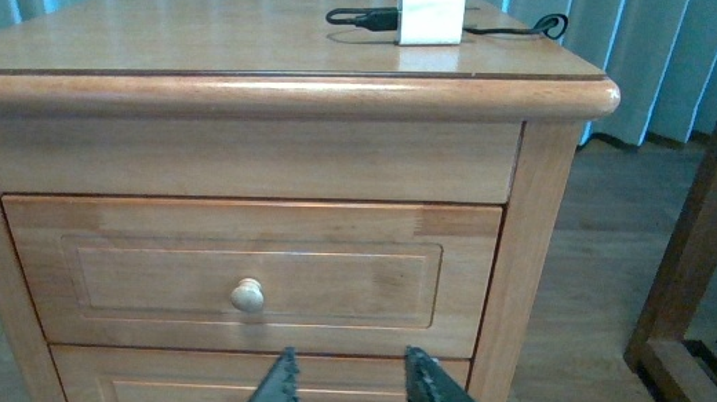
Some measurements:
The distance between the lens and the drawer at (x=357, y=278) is 42.6 cm.
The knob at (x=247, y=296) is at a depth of 41.6 cm.
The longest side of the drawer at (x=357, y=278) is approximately 36.6 cm.
